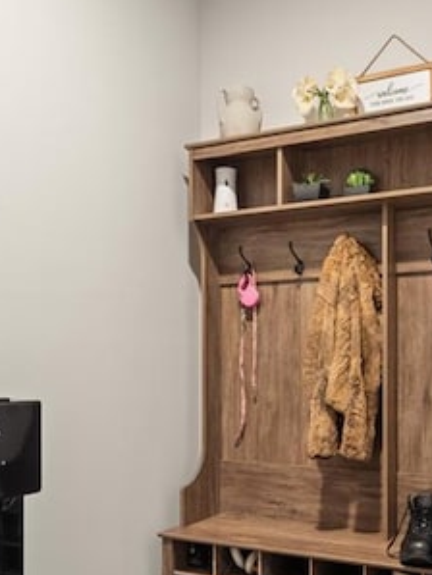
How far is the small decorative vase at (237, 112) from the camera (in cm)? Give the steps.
Edges: (240, 85), (240, 136)
True span ≈ 19.5 cm
Apparent span = 136 - 85 = 51 px
Focal length ≈ 670 px
Depth = focal length · true span / apparent span = 670 · 19.5 / 51 = 256.2 cm
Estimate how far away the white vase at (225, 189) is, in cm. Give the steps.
Edges: (225, 165), (225, 213)
True span ≈ 18.2 cm
Apparent span = 213 - 165 = 48 px
Depth = focal length · true span / apparent span = 670 · 18.2 / 48 = 254.0 cm
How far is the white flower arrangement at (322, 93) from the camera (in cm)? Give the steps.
Edges: (295, 104), (357, 89)
True span ≈ 23.0 cm
Apparent span = √((357 - 295)² + (104 - 89)²) = 64 px
Depth = focal length · true span / apparent span = 670 · 23.0 / 64 = 240.8 cm
